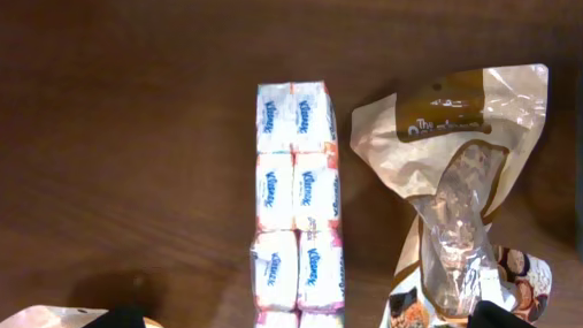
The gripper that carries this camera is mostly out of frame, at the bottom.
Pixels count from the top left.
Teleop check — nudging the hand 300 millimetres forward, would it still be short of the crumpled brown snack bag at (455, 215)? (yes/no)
no
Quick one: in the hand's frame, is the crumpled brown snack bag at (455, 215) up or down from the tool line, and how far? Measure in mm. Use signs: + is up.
-53
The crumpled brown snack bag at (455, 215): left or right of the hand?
right
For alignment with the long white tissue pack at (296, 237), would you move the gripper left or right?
left
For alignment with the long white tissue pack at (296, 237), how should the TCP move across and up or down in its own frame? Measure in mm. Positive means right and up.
[-15, -70]
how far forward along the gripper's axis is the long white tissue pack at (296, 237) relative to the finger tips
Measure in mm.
147
